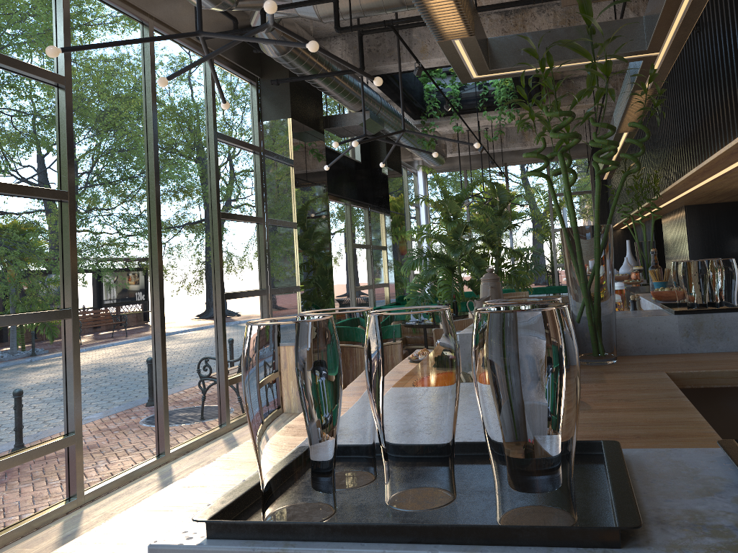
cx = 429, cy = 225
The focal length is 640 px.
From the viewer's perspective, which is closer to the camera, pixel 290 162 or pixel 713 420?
pixel 713 420

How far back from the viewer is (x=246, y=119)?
7.22 meters

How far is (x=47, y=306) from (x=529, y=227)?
11.7 meters

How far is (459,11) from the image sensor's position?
2.17 metres

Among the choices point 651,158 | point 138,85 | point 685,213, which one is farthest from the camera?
point 685,213

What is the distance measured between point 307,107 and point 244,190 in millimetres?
1435

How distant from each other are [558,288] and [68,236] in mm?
11502

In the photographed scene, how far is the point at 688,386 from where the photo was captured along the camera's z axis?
213cm

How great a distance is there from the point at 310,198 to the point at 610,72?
5.81 metres

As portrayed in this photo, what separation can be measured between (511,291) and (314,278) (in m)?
7.82

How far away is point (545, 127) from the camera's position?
8.71 feet

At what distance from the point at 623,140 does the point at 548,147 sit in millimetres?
10125

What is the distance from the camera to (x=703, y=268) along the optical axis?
2571mm

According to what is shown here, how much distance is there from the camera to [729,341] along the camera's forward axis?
248 centimetres

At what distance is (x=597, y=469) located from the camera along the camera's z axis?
75cm

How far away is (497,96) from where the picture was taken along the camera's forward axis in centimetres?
1026

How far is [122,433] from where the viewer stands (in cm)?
487

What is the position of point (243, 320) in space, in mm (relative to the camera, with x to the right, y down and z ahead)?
(-1974, 1014, 6795)

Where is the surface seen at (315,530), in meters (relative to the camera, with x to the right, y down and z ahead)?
(-0.11, 0.29, 0.61)

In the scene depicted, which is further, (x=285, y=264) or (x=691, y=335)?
(x=285, y=264)

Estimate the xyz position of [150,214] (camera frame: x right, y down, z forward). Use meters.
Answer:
(-2.35, -0.09, 5.40)

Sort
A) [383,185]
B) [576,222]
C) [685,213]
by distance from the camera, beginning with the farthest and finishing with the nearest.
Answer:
[383,185]
[685,213]
[576,222]

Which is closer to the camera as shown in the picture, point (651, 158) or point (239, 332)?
point (239, 332)
